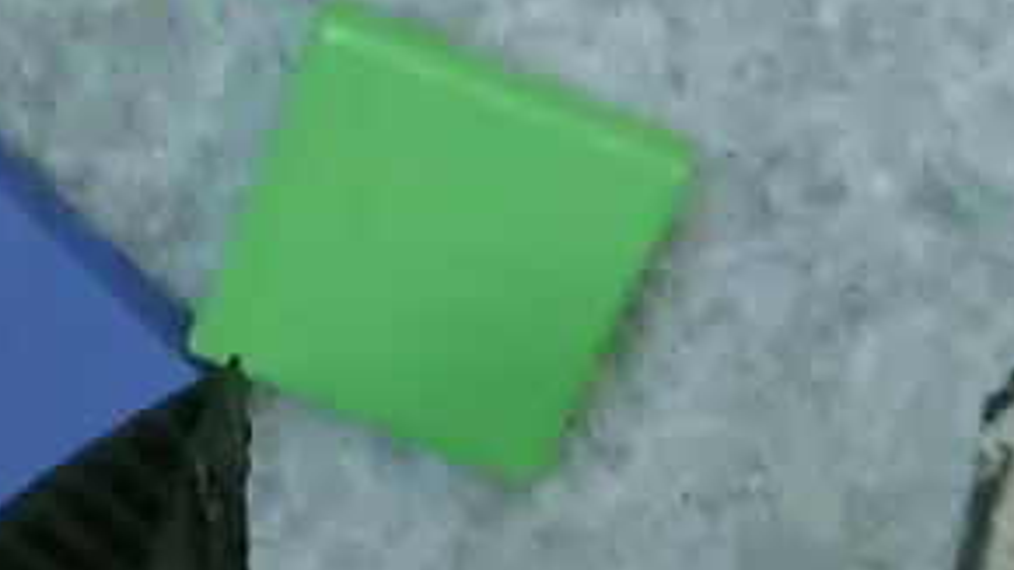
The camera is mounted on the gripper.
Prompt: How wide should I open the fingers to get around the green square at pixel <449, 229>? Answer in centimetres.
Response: 3 centimetres

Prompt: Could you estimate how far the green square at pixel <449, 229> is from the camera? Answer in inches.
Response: 6 inches

